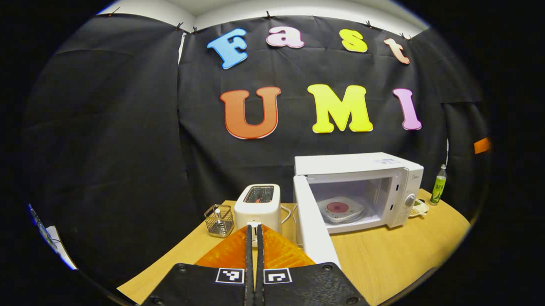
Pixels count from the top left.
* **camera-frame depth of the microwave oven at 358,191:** 55cm.
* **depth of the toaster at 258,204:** 39cm.
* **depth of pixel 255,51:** 75cm.
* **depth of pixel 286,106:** 77cm.
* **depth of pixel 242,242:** 10cm.
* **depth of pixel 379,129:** 73cm.
